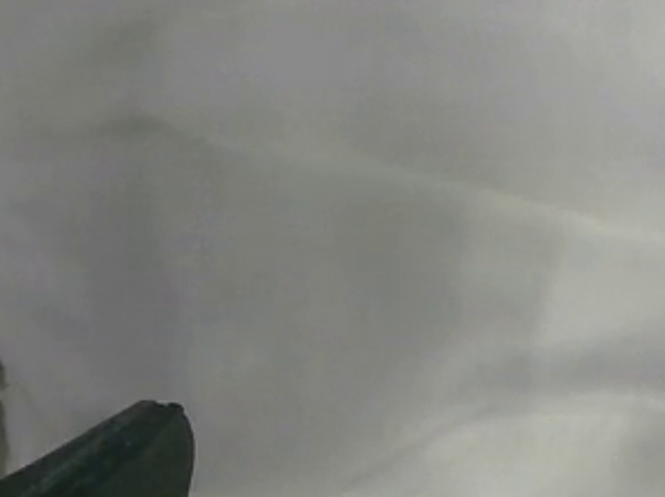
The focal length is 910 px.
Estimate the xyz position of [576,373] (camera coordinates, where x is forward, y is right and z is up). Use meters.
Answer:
(0.206, 0.057, -0.029)

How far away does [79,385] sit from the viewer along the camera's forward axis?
0.174 metres

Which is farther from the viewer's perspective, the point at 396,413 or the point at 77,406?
the point at 396,413

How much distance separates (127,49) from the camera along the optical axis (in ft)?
0.522

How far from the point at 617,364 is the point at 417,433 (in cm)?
5.2

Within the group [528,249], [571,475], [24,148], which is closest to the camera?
[24,148]

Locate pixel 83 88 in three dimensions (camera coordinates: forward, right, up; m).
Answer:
(0.159, -0.041, 0.026)

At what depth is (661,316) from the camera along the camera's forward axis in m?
0.208

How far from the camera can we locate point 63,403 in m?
0.174

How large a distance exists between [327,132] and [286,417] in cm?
5.9

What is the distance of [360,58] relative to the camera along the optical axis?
6.70 inches

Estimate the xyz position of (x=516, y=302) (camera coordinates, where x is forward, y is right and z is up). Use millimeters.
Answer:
(195, 41, -12)

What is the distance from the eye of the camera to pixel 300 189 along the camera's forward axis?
175mm

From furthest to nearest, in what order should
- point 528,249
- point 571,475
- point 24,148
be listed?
point 571,475 → point 528,249 → point 24,148

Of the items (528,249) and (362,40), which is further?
(528,249)

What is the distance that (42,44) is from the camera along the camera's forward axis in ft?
0.511

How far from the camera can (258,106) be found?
0.551 ft

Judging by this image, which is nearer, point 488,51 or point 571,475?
point 488,51

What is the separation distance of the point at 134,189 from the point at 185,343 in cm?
3.1

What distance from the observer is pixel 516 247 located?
0.627 feet

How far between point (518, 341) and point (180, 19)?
97 mm

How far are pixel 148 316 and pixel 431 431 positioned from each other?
0.221 ft
